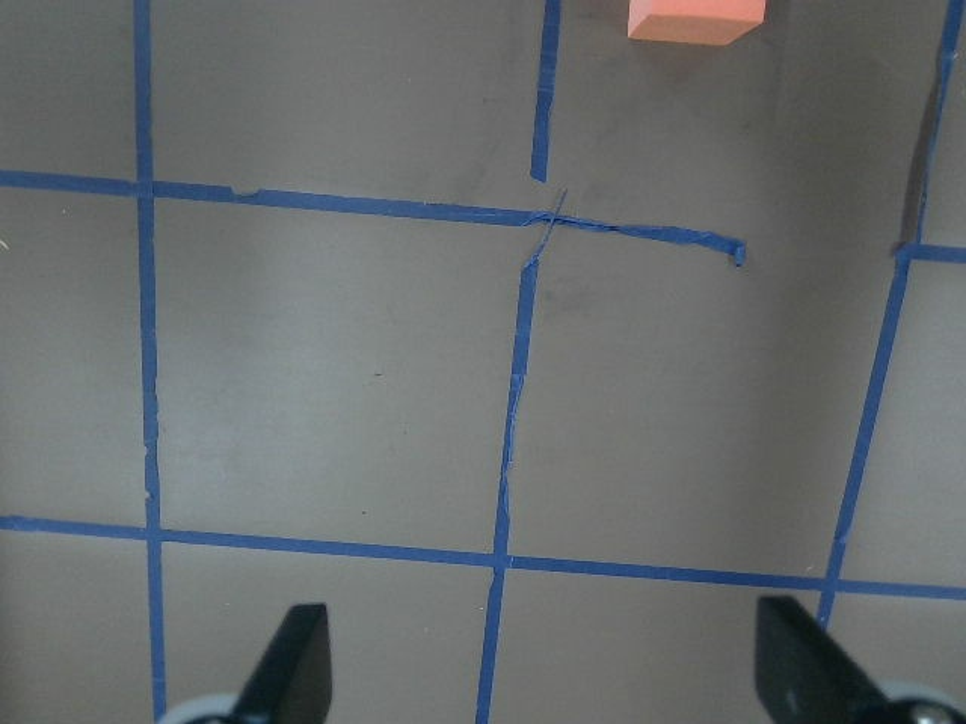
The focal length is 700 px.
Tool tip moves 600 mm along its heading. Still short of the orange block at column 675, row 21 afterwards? No
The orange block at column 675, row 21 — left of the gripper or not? No
